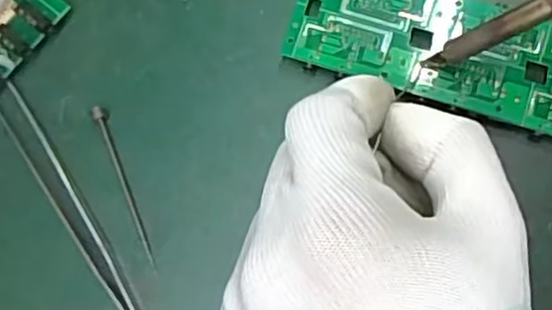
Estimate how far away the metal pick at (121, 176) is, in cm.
25.2
